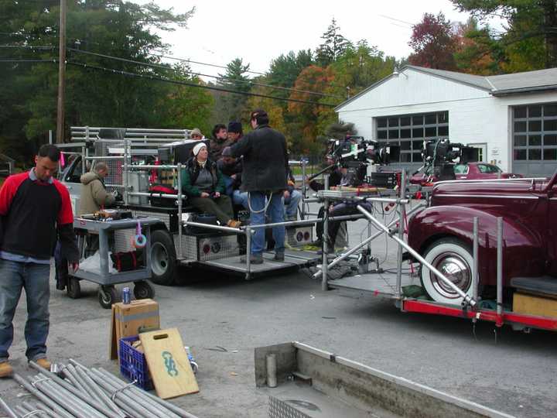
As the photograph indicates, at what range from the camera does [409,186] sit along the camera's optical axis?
7.12 metres

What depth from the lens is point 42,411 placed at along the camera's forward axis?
464cm

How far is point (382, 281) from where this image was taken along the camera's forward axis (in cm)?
766

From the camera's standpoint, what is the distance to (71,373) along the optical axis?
5.35m

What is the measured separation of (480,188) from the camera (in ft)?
22.7

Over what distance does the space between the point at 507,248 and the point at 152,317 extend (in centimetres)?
349

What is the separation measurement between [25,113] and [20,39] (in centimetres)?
508

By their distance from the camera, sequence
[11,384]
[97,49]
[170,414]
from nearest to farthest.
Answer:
[170,414] → [11,384] → [97,49]

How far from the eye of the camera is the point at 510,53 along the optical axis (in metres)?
43.4

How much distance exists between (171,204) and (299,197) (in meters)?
2.04

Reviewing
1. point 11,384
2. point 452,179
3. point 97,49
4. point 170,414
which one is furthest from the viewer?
point 97,49

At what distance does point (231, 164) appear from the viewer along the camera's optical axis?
31.3ft

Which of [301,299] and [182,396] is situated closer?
[182,396]

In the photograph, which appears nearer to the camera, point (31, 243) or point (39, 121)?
point (31, 243)

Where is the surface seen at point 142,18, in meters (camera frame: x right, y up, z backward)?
(-8.29, 11.64, -38.28)

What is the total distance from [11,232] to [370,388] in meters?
3.47

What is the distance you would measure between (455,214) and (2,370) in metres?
4.62

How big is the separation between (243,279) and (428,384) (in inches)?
202

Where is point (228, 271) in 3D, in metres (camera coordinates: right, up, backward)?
(-0.67, -0.84, -8.46)

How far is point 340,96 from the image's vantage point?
184 feet

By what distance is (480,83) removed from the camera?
31.5m

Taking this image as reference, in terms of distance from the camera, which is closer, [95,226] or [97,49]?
[95,226]

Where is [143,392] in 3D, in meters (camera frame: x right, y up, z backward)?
(-1.06, -1.44, -4.92)
